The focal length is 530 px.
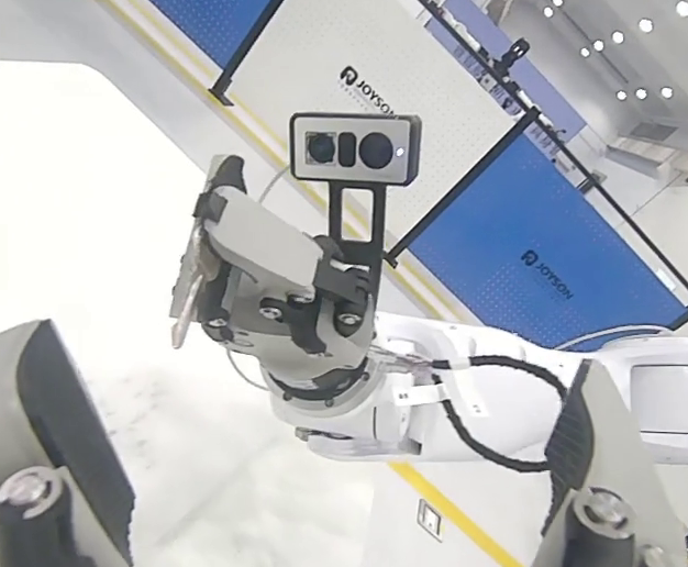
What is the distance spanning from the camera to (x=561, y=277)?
10.032 feet

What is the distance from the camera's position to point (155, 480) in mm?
346

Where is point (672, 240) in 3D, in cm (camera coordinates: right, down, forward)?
(367.1, -48.8, 591.8)

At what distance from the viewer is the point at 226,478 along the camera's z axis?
395 millimetres

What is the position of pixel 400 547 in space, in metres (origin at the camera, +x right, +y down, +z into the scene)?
(0.192, 0.885, 1.672)

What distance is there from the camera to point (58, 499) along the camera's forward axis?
73 mm

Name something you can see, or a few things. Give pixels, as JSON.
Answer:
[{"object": "key", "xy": [185, 301]}]

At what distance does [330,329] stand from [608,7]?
25.971 feet

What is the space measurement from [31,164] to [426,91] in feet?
9.099

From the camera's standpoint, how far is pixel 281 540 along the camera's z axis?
0.396 meters

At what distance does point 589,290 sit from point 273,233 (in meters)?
3.208

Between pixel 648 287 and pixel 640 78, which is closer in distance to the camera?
pixel 648 287

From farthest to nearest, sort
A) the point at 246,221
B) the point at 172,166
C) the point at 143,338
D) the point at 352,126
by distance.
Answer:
1. the point at 172,166
2. the point at 143,338
3. the point at 352,126
4. the point at 246,221

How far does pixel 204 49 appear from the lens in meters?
3.153

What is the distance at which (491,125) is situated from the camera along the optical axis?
2.947 metres

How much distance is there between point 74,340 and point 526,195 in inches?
113.61

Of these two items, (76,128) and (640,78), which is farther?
(640,78)

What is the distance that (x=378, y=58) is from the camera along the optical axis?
9.822 feet
